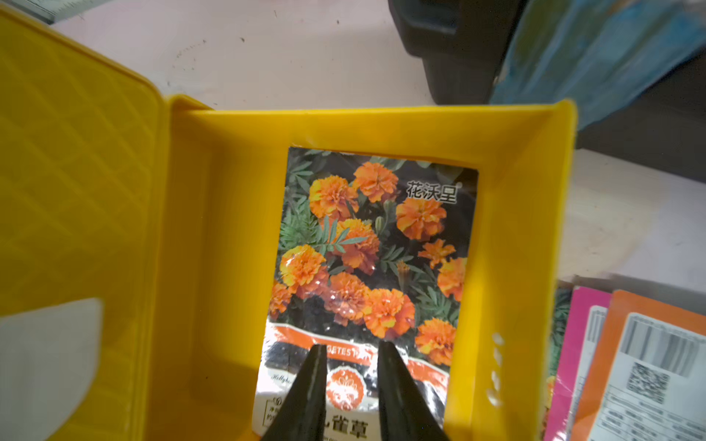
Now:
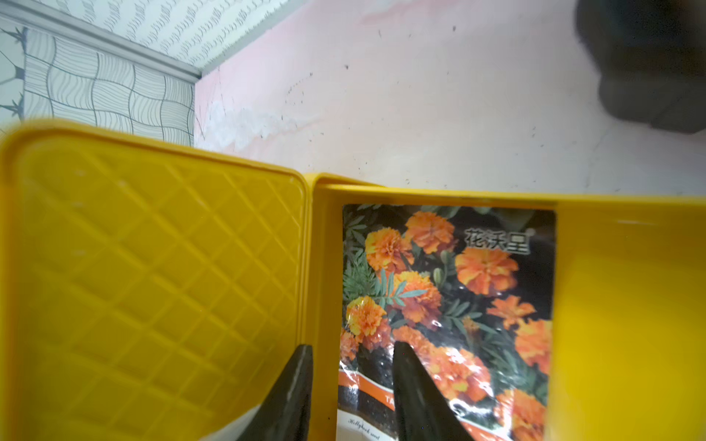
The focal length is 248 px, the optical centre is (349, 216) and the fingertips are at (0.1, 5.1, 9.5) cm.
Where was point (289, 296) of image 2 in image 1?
[138, 204]
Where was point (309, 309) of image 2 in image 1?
[166, 227]
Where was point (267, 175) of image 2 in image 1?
[108, 71]
